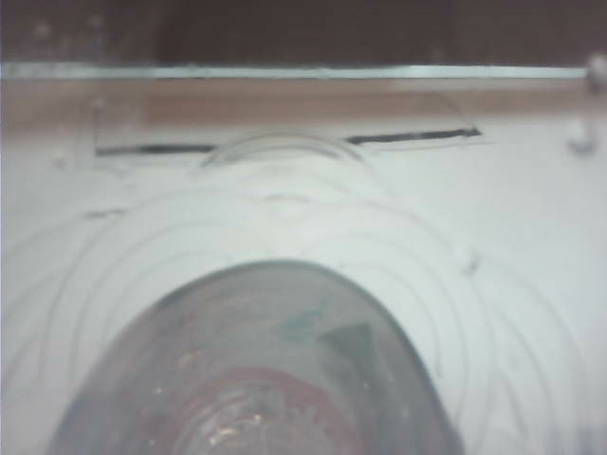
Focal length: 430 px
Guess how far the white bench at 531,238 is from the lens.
33.5cm
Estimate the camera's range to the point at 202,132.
38.7cm
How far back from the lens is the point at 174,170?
33.8cm
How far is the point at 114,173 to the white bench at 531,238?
32.2cm
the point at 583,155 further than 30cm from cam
yes
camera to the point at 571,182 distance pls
41.0cm
